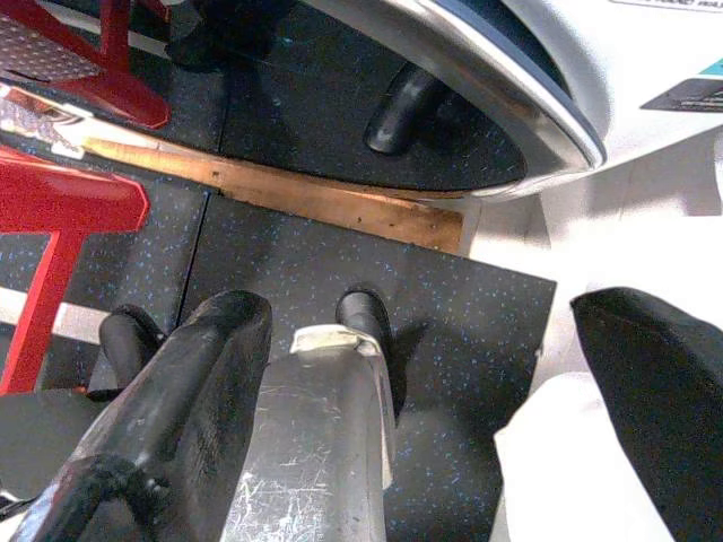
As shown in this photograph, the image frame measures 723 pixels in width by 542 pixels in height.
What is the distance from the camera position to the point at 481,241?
0.71 meters

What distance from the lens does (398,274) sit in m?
0.61

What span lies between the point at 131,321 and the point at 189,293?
0.259 ft

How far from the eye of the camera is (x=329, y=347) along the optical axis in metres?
0.28

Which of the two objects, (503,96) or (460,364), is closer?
(503,96)

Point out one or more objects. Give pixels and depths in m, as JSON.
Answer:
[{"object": "metal leg", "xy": [321, 418], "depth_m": 0.162}]

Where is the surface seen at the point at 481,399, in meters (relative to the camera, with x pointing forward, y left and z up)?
(0.616, -0.162, -0.180)

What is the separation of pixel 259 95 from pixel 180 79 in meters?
0.09

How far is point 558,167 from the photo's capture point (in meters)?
0.22

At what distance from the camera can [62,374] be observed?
2.002 feet

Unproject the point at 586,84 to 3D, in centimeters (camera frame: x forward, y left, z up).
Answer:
(16.9, -8.4, 6.8)

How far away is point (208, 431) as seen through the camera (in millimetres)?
64

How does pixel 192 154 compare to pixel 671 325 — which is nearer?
pixel 671 325

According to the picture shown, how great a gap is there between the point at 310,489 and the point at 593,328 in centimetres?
8.5

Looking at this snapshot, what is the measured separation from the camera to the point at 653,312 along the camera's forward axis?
7.9 centimetres

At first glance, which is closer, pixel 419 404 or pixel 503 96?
pixel 503 96

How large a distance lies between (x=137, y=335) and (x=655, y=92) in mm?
588

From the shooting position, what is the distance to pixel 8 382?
1.521 feet
